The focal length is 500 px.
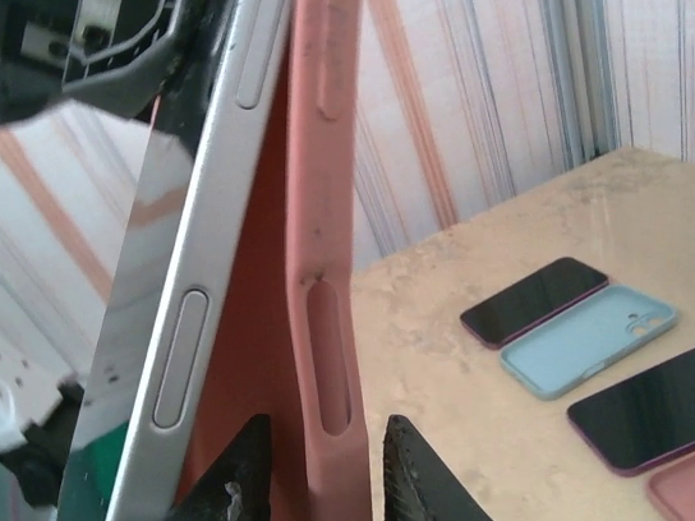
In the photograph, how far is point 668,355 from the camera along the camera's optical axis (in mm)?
434

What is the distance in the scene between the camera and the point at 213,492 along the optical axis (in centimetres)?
6.8

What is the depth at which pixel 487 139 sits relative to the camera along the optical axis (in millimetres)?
778

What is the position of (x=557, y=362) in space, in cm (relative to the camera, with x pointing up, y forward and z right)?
(-9.2, 46.2, 19.0)

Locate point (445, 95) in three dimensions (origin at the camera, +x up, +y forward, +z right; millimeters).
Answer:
(238, 736, 140)

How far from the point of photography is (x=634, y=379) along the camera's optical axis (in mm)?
417

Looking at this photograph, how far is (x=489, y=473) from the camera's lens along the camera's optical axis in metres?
0.399

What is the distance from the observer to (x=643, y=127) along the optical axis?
2.368 ft

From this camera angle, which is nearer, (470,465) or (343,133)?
(343,133)

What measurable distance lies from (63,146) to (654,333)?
0.704m

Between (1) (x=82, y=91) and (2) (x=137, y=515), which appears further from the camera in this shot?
(1) (x=82, y=91)

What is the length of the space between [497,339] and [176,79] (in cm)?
46.0

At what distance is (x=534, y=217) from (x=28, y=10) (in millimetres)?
647

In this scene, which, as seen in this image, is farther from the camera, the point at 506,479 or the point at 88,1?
the point at 506,479

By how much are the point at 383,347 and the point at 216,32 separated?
1.661ft

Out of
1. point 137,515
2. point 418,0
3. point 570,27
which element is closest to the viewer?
point 137,515

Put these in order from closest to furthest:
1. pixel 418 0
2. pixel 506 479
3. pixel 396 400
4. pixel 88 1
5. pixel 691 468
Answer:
pixel 88 1
pixel 691 468
pixel 506 479
pixel 396 400
pixel 418 0

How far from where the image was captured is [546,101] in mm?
774

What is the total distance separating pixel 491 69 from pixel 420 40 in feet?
0.380

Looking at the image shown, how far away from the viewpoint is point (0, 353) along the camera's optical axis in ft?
1.329

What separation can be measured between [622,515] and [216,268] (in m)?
0.381

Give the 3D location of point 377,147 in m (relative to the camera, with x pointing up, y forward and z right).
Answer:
(0.165, 0.744, 0.043)

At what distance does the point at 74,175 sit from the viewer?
2.163ft
